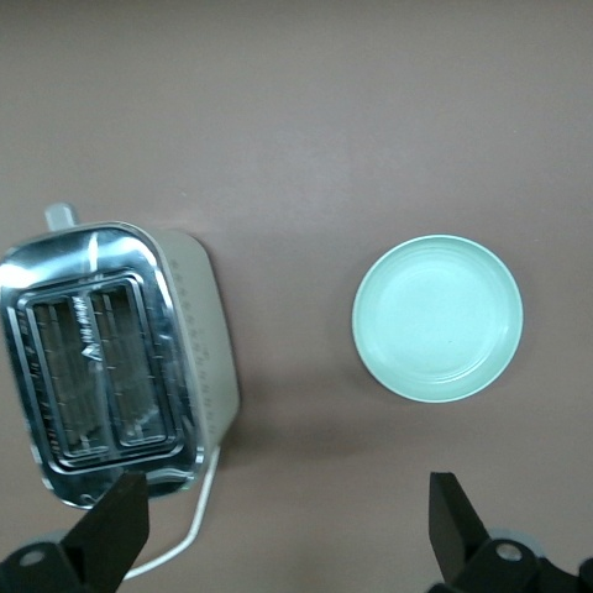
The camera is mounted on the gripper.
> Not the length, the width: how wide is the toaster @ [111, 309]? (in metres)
Around 0.212 m, I'd say.
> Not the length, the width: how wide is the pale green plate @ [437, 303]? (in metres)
Around 0.200 m, I'd say.
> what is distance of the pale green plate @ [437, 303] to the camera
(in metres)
I'd estimate 0.578 m.
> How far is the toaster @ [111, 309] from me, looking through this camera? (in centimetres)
42.1 cm or so.
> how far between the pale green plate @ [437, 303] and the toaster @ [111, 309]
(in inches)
They're about 14.2 in apart.
